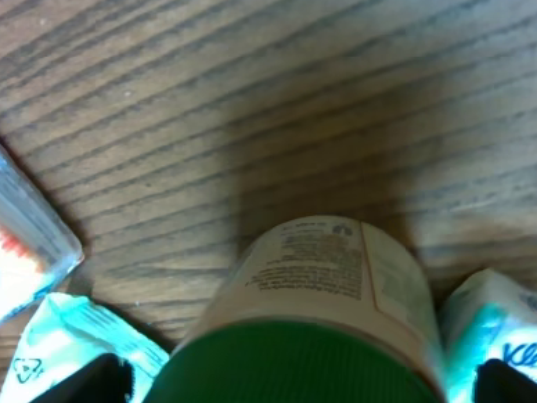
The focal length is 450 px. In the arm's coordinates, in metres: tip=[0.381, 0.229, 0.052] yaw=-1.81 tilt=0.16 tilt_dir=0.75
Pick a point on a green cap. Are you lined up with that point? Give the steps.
Green cap: at (278, 395)
Spot straight below the gripper: (336, 262)
Gap right in the picture ≈ -0.002 m
Gap up in the picture ≈ 0.016 m, ignoring height (the point only appears below the landing spot because of the viewpoint)
Picture right, in the arm's axes = (cos(yaw), sin(yaw)) = (cos(-1.81), sin(-1.81)) = (-0.237, -0.972)
Picture up, in the arm's axes = (-sin(yaw), cos(yaw)) = (0.972, -0.237)
Move = gap right * picture right + gap up * picture up = -0.002 * (-0.237, -0.972) + 0.016 * (0.972, -0.237) = (0.016, -0.002) m
Goal = tip + move = (0.381, 0.229) + (0.016, -0.002) = (0.397, 0.227) m
Length of the move = sqrt(0.016^2 + (-0.002)^2) = 0.016 m
Lined up (within 0.02 m)? 0.016 < 0.02, so yes
